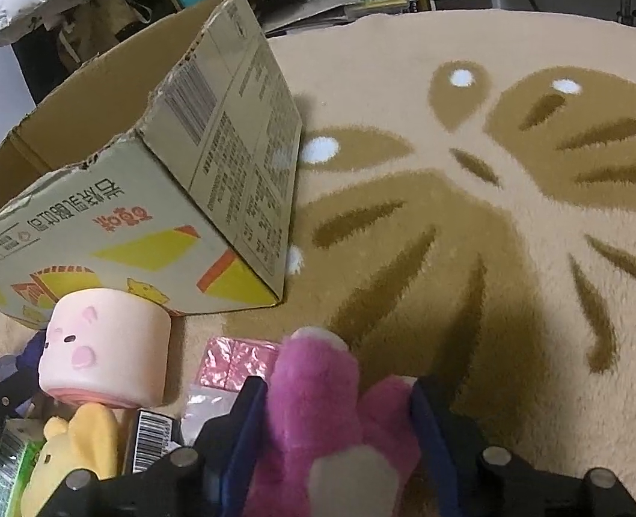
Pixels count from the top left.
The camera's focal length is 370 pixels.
Of the two, the dark barcoded pack near (149, 439) and the marshmallow plush near (107, 355), the farther is the marshmallow plush.
Of the two, the pink foil packet near (240, 361) and the pink plush bear near (336, 487), the farther is the pink foil packet.
Of the two, pixel (489, 258) and the box near (131, 205), the farther is pixel (489, 258).
Of the two, pixel (297, 395) and pixel (222, 163), the farther is pixel (222, 163).
Of the two, the yellow plush near (83, 445) and pixel (272, 36), the farther is pixel (272, 36).
